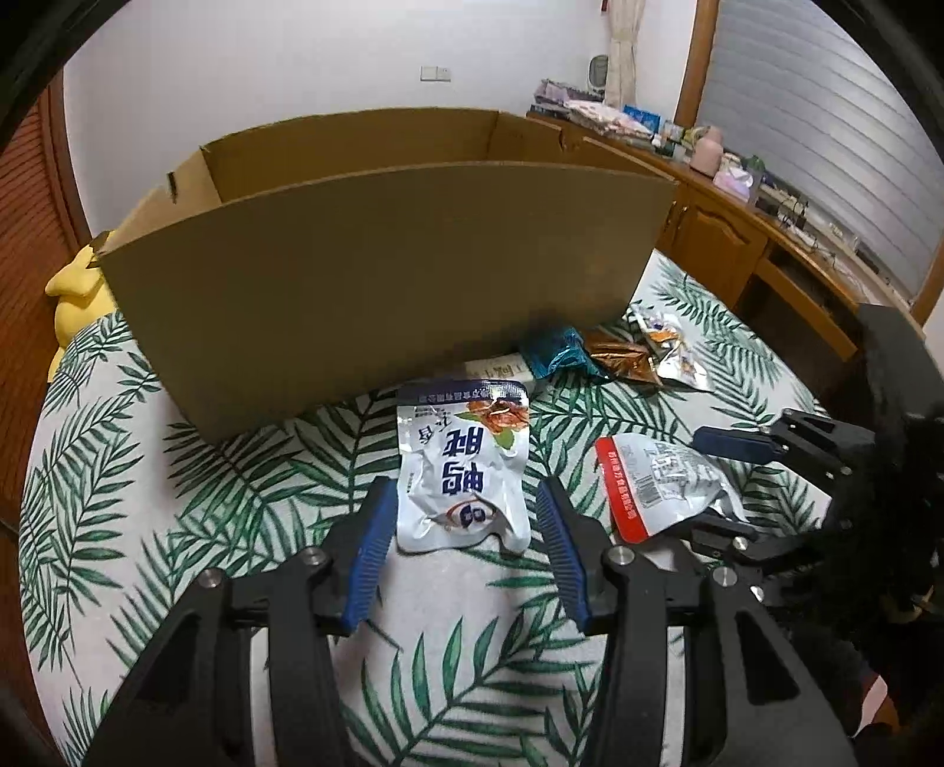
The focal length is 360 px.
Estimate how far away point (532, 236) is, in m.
0.162
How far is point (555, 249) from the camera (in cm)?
17.6
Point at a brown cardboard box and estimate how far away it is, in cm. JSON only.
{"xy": [310, 262], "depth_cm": 12.0}
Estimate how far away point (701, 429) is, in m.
0.188
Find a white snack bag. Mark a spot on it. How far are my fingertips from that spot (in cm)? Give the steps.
Where the fingertips would meet: pixel (467, 486), depth ~ 13.1 cm
White snack bag: pixel (460, 432), depth ~ 16.8 cm
Forward = object depth - fingertip depth = 16.8 - 13.1 = 3.7 cm
Right of the fingertips ~ -0.3 cm
Down from the fingertips ~ -1.6 cm
Distance = sqrt(forward**2 + right**2 + down**2) = sqrt(3.7**2 + (-0.3)**2 + (-1.6)**2) = 4.0 cm
